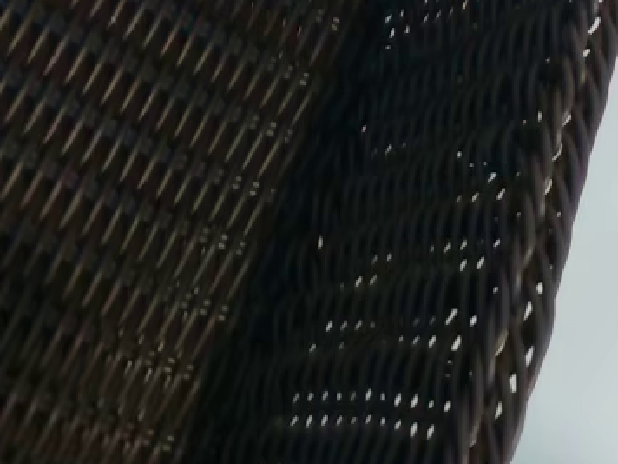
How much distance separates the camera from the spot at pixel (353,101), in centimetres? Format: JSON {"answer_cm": 26.9}
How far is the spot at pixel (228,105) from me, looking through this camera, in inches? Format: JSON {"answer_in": 10.5}
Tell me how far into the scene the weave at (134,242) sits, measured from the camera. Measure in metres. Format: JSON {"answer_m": 0.253}
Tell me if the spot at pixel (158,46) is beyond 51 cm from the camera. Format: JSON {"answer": false}
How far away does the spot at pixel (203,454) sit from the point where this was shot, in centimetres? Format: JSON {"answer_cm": 24.8}
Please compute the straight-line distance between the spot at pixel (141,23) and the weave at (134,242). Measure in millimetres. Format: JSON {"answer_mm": 64}
